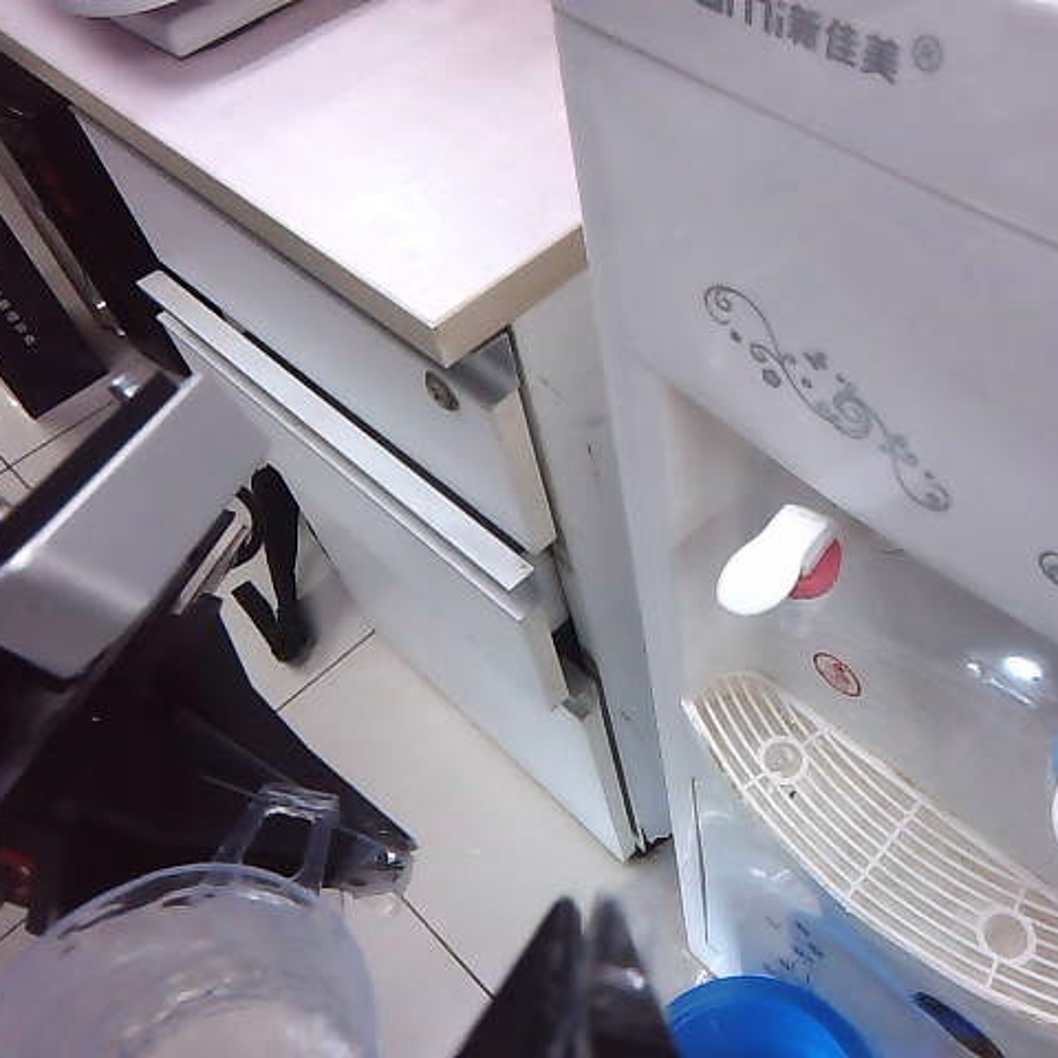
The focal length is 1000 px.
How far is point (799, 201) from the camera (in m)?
0.224
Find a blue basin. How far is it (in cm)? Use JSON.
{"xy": [765, 1026], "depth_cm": 79.6}
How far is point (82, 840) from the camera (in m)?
0.224
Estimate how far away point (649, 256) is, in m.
0.279
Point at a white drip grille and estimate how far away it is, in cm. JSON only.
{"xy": [900, 847], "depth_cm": 45.4}
